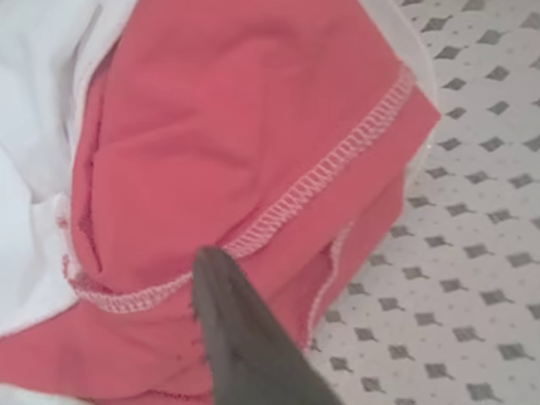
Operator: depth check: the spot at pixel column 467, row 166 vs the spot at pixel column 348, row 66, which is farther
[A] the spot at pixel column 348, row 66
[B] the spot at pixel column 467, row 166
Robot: [B]
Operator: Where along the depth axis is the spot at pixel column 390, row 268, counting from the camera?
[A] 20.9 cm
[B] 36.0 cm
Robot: [A]
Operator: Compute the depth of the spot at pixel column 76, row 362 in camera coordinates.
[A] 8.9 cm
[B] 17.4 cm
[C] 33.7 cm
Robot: [B]
